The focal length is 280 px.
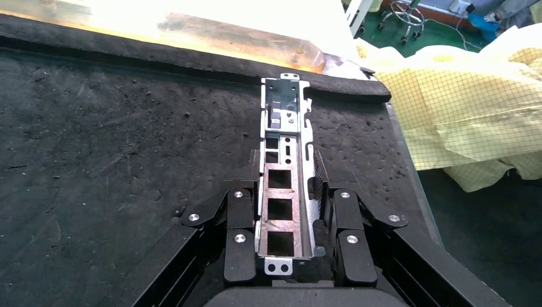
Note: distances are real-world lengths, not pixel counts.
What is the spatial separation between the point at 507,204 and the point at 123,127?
1.472 ft

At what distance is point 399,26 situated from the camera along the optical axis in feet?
7.31

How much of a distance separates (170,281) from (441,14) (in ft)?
10.24

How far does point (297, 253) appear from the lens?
13.1 centimetres

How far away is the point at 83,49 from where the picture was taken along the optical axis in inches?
7.41

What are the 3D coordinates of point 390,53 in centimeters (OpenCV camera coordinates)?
(19.0, -16.7, 44.8)

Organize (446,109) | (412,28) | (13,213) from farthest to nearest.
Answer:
(412,28), (446,109), (13,213)

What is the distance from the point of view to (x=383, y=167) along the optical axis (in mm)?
221

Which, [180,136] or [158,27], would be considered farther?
[158,27]

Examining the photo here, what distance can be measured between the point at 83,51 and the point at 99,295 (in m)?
0.16

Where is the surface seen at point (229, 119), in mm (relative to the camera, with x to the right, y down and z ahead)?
(-31, -26, 200)

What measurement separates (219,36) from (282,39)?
0.06 metres

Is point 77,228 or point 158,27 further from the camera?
point 158,27

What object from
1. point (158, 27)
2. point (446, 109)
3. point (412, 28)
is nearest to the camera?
point (158, 27)

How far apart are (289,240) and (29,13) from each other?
0.24m

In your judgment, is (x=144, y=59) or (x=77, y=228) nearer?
(x=77, y=228)

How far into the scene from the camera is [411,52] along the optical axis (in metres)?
2.05

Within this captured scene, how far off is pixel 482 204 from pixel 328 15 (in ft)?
1.04

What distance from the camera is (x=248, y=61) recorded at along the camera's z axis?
0.745ft

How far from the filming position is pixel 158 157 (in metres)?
0.17

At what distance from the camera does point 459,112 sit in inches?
12.59

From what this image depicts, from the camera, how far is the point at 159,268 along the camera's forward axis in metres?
0.08

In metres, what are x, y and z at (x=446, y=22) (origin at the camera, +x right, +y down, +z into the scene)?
(1.591, -1.228, 2.530)
